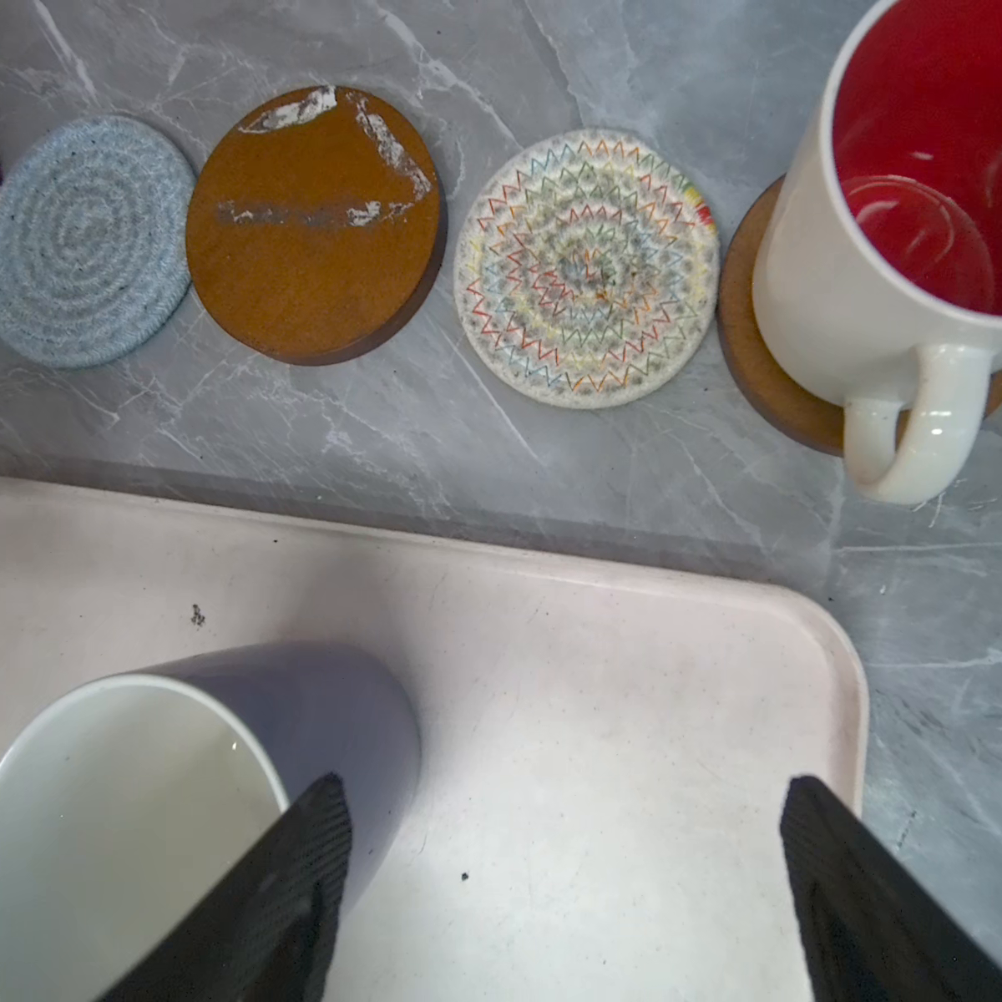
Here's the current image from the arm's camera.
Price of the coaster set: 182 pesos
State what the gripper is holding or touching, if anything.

The left finger is at the rim of a mug, but the gripper doesn't appear to be holding anything.

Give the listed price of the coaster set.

182 pesos

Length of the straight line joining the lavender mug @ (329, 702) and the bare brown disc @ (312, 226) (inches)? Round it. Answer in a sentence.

In the real scene, the lavender mug @ (329, 702) and the bare brown disc @ (312, 226) are separated by 7 in, point to point.

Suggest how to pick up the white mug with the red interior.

Grip its handle and keep it upright.

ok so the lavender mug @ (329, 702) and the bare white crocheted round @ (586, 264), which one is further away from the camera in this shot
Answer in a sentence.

Of the lavender mug @ (329, 702) and the bare white crocheted round @ (586, 264), the more remote from the camera is the bare white crocheted round.

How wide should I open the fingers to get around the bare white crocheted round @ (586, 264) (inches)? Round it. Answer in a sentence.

From the image, the width of the bare white crocheted round @ (586, 264) is estimated at 4 in.

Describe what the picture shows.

A gripper hovers over a pale tray with a lavender mug on it, beside a row of round coasters on a grey marbled surface, one of which has a white mug with a red inside on it.

